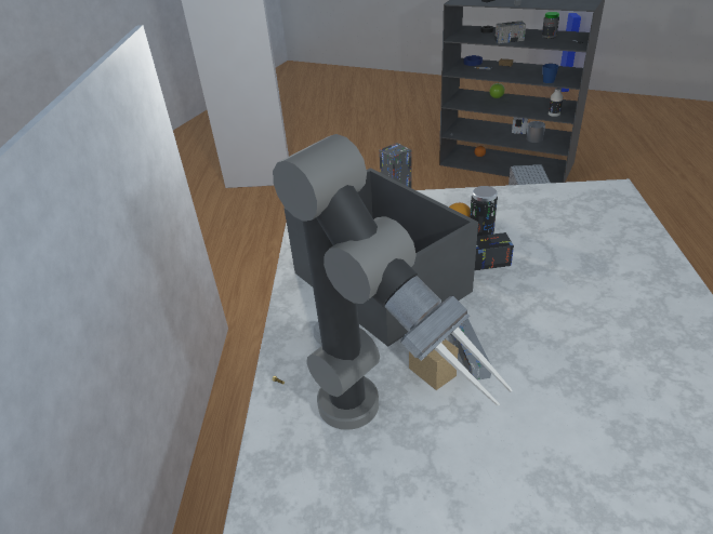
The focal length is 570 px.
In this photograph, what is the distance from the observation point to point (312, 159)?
0.862 meters

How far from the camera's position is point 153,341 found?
5.310 feet

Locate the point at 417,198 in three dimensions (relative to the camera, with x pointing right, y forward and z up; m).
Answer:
(0.159, 1.522, 0.181)

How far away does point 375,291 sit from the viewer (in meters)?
0.890

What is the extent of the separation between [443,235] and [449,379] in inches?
15.73

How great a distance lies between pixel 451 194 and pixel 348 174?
1.096 metres

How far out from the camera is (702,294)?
146.4 cm

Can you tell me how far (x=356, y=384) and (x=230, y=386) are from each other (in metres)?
1.100

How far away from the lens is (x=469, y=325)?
54.02 inches

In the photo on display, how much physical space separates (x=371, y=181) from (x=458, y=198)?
0.386 m

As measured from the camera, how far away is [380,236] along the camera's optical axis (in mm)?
897

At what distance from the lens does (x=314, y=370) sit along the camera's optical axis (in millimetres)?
1154

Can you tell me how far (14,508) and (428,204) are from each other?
1109mm

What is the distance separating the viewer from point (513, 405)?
4.024 ft

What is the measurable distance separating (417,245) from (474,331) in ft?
1.149

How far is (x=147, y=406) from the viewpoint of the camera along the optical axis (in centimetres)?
156.1

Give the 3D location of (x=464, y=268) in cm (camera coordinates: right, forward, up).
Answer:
(27.1, 145.1, -0.4)

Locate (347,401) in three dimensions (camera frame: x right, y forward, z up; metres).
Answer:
(-0.018, 1.185, -0.279)
